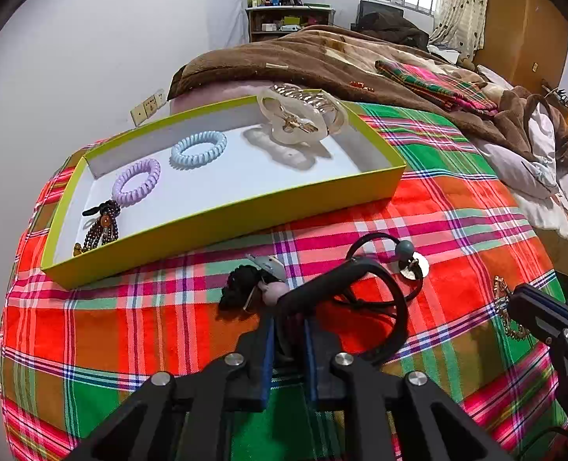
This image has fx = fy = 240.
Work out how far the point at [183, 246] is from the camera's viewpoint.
14.1cm.
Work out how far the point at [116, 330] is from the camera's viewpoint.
11.4cm.
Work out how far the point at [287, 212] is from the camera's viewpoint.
15.0cm.
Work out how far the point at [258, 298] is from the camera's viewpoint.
12.5cm.
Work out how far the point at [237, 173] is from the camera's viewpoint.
19.1cm.
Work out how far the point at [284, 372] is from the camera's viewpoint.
10.6cm.
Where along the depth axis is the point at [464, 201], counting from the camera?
17.8cm.
